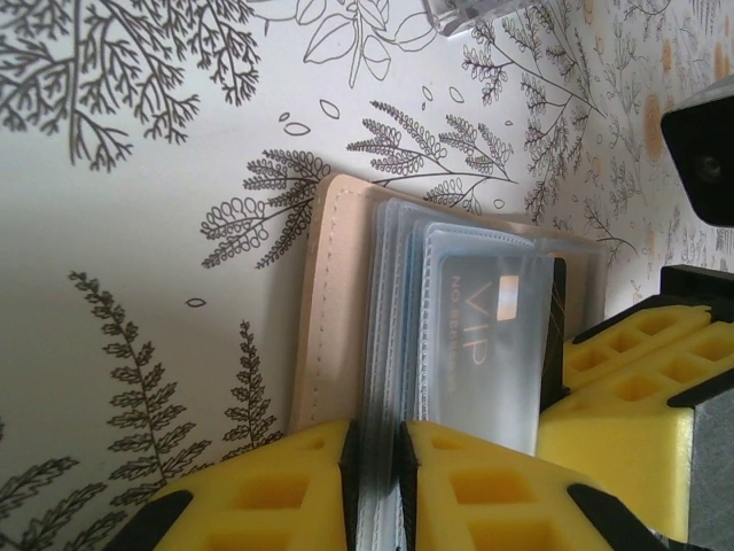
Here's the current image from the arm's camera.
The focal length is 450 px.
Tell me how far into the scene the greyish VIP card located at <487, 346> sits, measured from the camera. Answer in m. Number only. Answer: 0.105
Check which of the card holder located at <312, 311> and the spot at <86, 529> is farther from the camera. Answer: card holder located at <312, 311>
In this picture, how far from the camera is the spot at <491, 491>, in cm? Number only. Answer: 7.1
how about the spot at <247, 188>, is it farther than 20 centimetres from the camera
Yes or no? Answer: no
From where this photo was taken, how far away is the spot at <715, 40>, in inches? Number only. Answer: 14.9
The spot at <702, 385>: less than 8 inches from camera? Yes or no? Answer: yes
